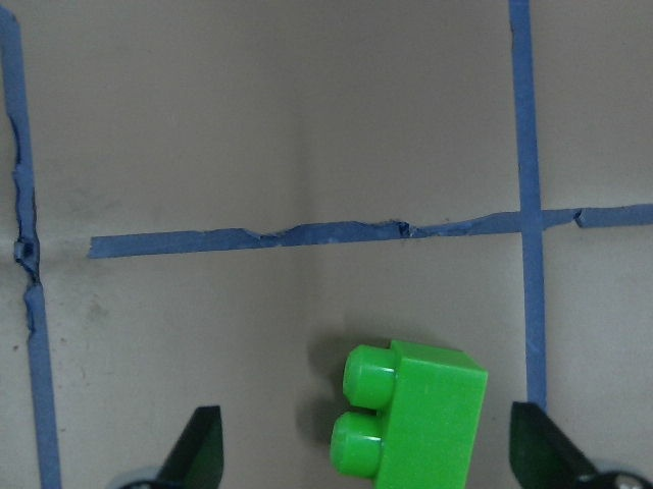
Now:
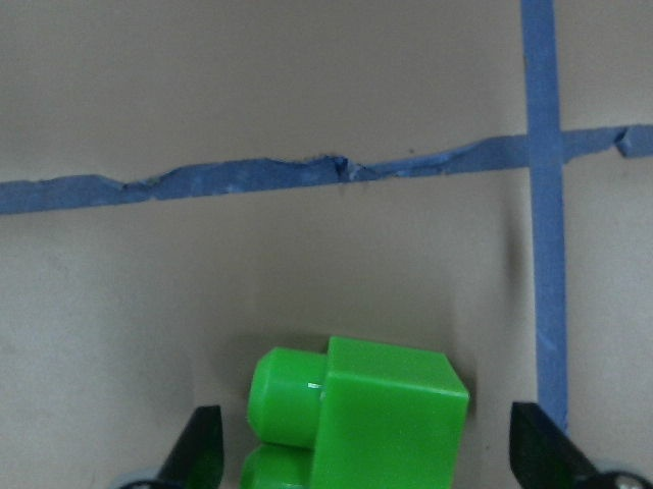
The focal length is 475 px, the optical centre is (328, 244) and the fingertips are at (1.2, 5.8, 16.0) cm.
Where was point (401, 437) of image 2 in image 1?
[444, 402]
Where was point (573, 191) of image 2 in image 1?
[549, 248]
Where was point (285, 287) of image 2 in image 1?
[362, 306]
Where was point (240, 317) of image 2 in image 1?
[331, 325]
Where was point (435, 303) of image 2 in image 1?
[460, 319]
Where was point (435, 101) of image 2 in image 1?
[463, 188]
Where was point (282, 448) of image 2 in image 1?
[364, 412]
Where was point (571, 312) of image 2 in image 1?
[548, 326]
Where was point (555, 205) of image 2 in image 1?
[538, 256]
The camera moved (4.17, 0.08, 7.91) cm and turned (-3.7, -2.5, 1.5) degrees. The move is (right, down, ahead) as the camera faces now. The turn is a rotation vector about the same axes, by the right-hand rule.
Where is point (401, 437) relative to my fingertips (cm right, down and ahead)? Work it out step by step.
Match in image 1: (444, 402)
Lens distortion: small
Without the rotation = (444, 402) rotated by (3.7, 2.5, -1.5) degrees = (467, 367)
Disparity in y = 367 - 437 = -70 px
Pixels from centre = 367 - 244 = 123 px
Depth = (focal length * move down - pixels from centre * move ahead) / disparity = (475 * 0.08 - 123 * 7.91) / (-70) = (38 - 972.93) / (-70) = -934.93 / (-70) = 13.4 cm
Right of the camera = (x - centre x) * depth / focal length = (401 - 328) * 13.4 / 475 = 2.1 cm
Down from the camera = (y - centre y) * depth / focal length = (437 - 244) * 13.4 / 475 = 5.4 cm
Offset = (right, down, depth) - fingertips = (2.1, 5.4, 13.4) - (1.2, 5.8, 16.0) = (0.9, -0.4, -2.6) cm
Between the fingers? maybe
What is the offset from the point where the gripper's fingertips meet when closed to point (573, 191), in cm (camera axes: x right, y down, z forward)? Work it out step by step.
Match in image 1: (549, 248)
Lens distortion: small
Without the rotation = (549, 248) rotated by (3.7, 2.5, -1.5) degrees = (575, 211)
Disparity in y = 211 - 191 = 20 px
Pixels from centre = 211 - 244 = -33 px
Depth = (focal length * move down - pixels from centre * move ahead) / disparity = (475 * 0.08 - (-33) * 7.91) / 20 = (38 - (-261.03)) / 20 = 299.03 / 20 = 15.0 cm
Right of the camera = (x - centre x) * depth / focal length = (573 - 328) * 15.0 / 475 = 7.7 cm
Down from the camera = (y - centre y) * depth / focal length = (191 - 244) * 15.0 / 475 = -1.7 cm
Offset = (right, down, depth) - fingertips = (7.7, -1.7, 15.0) - (1.2, 5.8, 16.0) = (6.5, -7.5, -1.0) cm
Between the fingers? no
